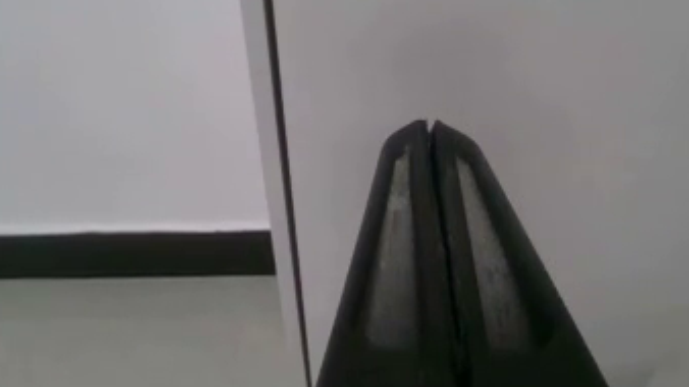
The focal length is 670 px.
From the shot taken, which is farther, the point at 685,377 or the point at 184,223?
the point at 184,223

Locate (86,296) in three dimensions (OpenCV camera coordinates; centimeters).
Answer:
(-26.0, 10.4, 69.2)

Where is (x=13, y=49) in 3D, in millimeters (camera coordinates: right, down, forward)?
(-259, -113, 532)

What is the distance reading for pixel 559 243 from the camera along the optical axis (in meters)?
0.317

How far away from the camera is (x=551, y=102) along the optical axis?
0.851 ft

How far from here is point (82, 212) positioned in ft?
2.142

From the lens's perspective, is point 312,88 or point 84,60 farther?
point 84,60

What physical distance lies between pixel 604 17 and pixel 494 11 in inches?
1.61

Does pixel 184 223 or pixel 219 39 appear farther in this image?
pixel 184 223

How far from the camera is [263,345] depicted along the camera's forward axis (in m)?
0.649

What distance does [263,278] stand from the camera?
27.42 inches

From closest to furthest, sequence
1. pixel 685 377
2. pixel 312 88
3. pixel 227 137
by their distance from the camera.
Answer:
pixel 312 88
pixel 685 377
pixel 227 137

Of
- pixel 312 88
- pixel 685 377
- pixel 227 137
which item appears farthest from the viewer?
pixel 227 137

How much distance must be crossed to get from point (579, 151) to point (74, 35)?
1.330 ft

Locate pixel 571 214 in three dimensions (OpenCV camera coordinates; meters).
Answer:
(0.104, 0.010, 0.304)

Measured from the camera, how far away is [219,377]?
627mm

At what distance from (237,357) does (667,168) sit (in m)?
0.460

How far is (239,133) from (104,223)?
0.180 meters

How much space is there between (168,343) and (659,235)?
0.481 meters

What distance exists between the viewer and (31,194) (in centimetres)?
63.9

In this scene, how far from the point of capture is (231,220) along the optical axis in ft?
2.158

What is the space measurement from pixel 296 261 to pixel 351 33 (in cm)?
12.5

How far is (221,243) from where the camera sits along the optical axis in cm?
66.8
